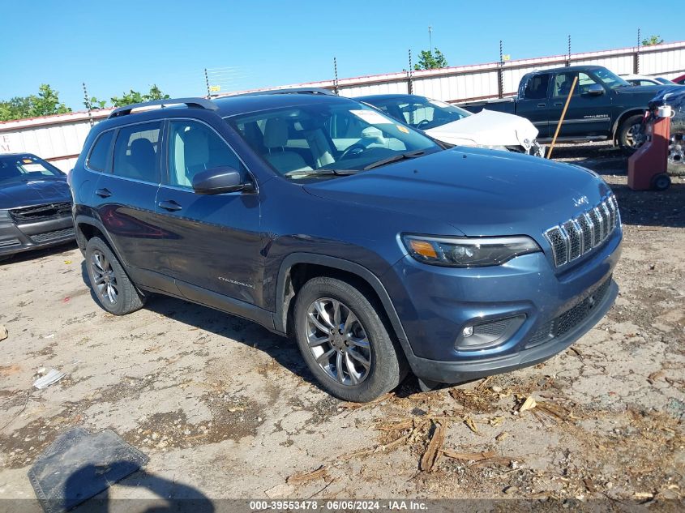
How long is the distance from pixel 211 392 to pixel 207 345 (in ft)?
2.82

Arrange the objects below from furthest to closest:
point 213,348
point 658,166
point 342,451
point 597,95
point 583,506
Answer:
point 597,95
point 658,166
point 213,348
point 342,451
point 583,506

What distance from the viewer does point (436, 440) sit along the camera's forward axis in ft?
10.3

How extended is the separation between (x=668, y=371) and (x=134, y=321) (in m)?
4.54

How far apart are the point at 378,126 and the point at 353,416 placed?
226 cm

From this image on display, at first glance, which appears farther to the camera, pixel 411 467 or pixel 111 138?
pixel 111 138

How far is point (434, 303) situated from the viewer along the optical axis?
2934 millimetres

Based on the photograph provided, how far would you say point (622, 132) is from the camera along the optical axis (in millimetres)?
11312

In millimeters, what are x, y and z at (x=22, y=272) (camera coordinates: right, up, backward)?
(-4592, -233, -8367)

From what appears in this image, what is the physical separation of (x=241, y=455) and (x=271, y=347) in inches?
55.5

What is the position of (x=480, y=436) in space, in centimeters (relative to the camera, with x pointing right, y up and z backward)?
(74, -97, -314)

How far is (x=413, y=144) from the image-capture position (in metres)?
4.43

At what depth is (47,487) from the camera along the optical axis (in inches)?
127

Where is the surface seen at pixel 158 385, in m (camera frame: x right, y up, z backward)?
(-1.35, -0.94, -4.27)

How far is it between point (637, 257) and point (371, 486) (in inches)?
157

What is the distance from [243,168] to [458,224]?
1598 millimetres

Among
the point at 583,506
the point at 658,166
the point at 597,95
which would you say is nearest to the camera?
the point at 583,506

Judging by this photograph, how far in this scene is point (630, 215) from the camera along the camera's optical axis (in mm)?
7117

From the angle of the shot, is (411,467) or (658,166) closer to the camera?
(411,467)

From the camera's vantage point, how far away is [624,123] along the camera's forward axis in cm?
1130

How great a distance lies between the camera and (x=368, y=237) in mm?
3105

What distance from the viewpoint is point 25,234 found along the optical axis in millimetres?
8570
